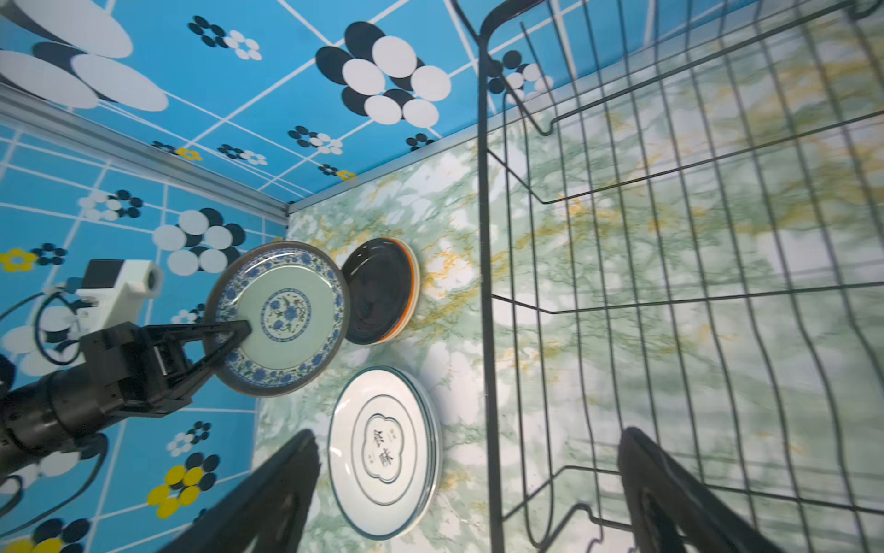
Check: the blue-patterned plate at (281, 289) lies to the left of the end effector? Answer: Yes.
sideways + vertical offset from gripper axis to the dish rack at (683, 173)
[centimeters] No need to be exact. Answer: right: 22; up: 3
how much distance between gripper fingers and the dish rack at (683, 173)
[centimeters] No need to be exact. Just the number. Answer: 34
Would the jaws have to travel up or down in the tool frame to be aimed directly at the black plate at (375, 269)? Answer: down
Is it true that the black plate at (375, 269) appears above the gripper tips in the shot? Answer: Yes.
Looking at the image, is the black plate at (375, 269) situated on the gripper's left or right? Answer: left
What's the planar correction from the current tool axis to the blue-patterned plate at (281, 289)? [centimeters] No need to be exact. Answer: left: 21; down: 9
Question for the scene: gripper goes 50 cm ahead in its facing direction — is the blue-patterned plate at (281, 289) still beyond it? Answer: No.
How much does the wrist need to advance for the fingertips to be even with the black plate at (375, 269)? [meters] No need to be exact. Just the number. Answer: 0.36
